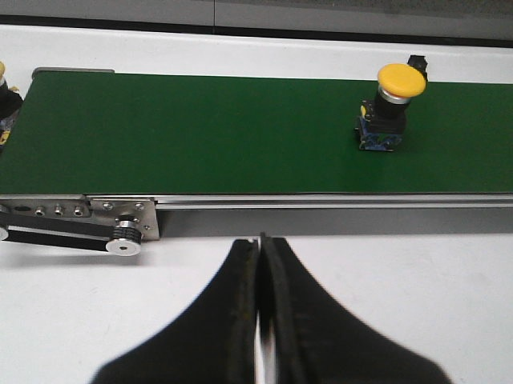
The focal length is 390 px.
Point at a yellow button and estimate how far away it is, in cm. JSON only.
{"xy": [401, 80], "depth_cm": 31.8}
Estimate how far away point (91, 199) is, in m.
0.308
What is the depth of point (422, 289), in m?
0.358
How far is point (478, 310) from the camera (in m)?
0.350
